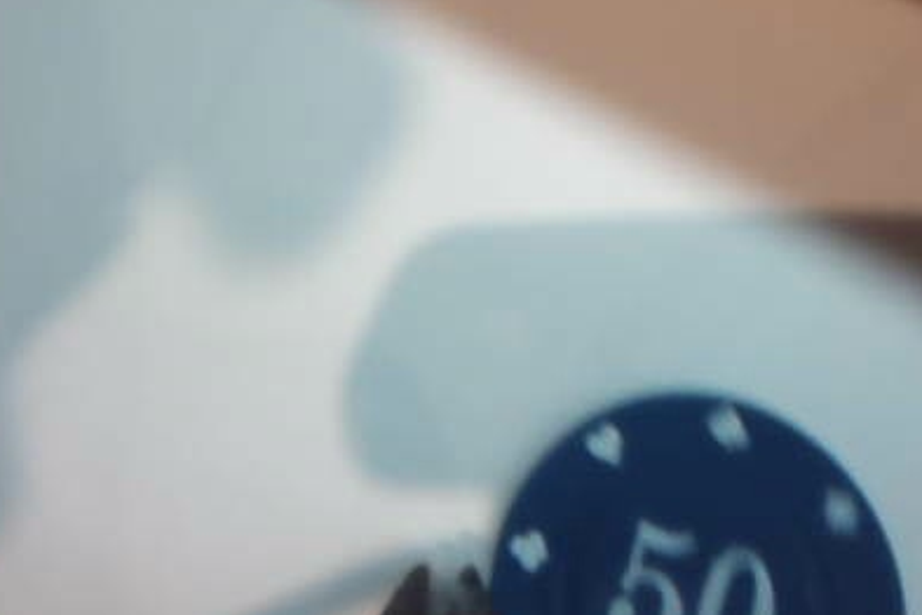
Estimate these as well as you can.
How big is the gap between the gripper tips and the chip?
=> 0.024 m.
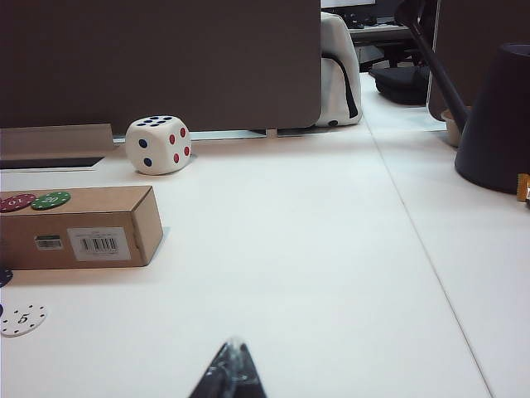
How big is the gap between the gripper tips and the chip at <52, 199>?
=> 0.390 m.
